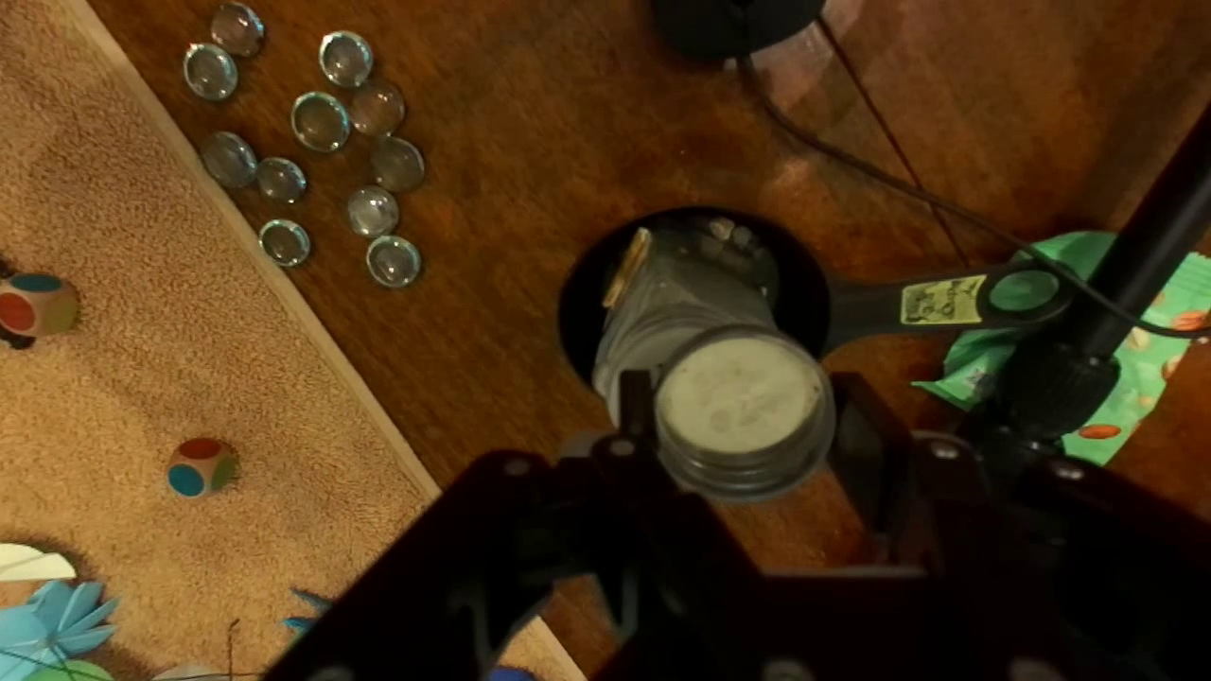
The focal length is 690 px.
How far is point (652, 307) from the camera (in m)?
0.199
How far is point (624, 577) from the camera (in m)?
0.107
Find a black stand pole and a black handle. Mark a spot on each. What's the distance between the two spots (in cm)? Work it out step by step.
Black stand pole: at (1057, 379), depth ≈ 23.4 cm
Black handle: at (931, 304), depth ≈ 23.1 cm
Gap in the image plane ≈ 5.0 cm
Depth gap = 23.4 - 23.1 = 0.3 cm
Distance = √(gap in the image plane² + depth gap²) = √(5.0² + 0.3²) = 5.0 cm
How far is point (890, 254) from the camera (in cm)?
26.6
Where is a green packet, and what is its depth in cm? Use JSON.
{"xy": [1149, 353], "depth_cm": 25.7}
